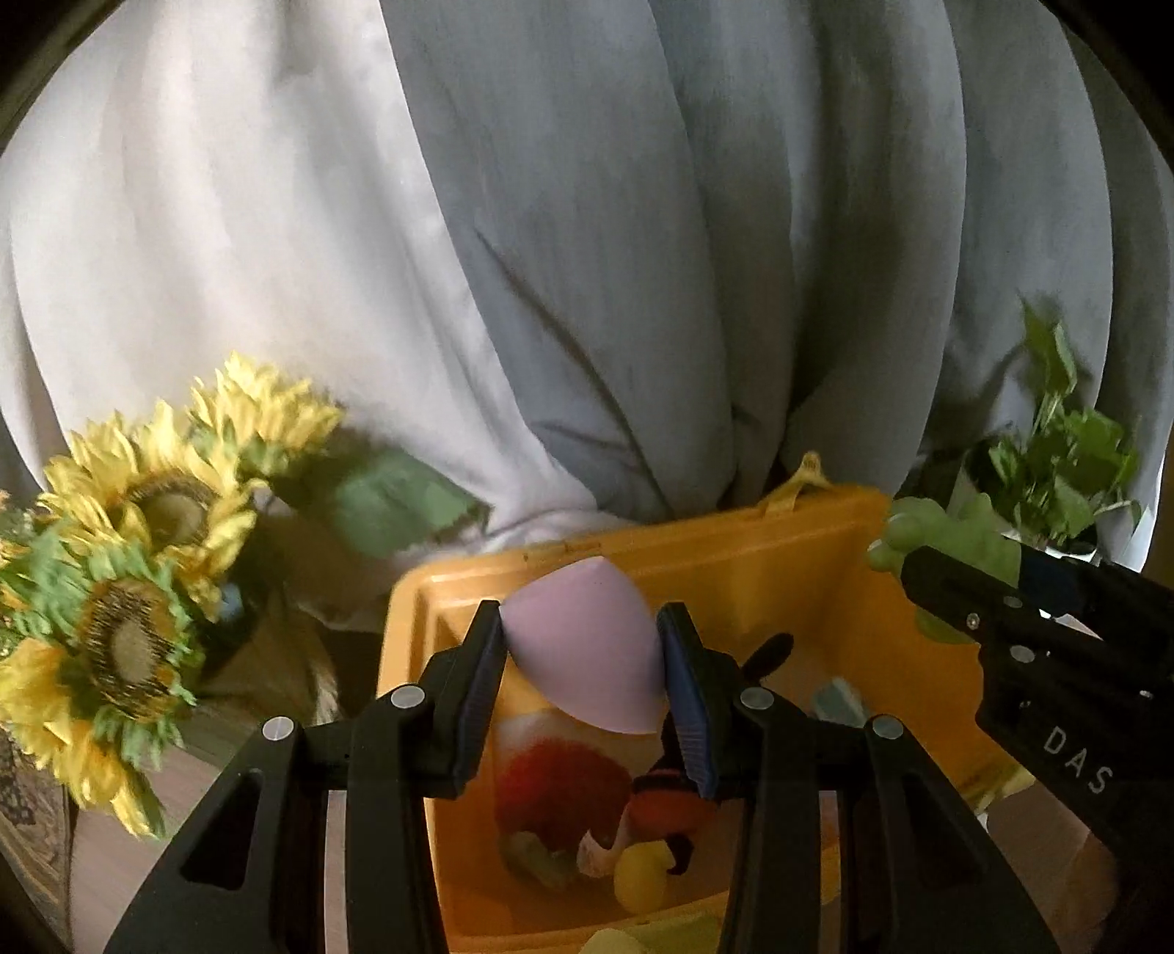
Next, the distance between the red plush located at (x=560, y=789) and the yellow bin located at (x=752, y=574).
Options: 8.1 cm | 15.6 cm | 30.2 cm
15.6 cm
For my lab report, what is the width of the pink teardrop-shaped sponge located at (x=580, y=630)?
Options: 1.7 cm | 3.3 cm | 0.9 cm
3.3 cm
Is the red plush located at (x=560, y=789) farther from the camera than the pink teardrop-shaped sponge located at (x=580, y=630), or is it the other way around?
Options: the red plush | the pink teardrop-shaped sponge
the red plush
